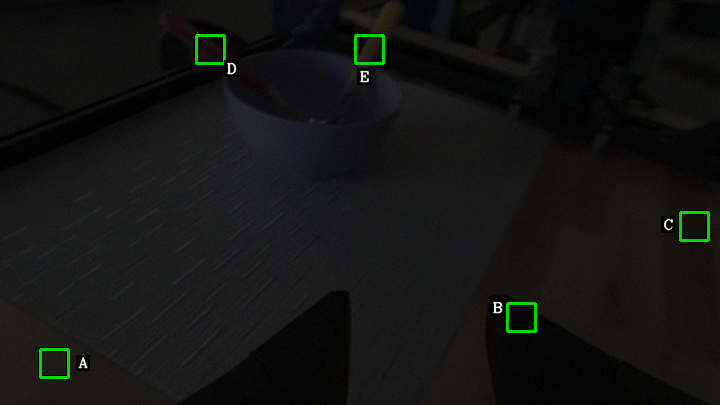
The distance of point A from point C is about 53.7 cm.
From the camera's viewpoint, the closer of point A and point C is point A.
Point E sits 48.2 cm from the camera.
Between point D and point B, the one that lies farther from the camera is point D.
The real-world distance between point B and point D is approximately 38.7 cm.
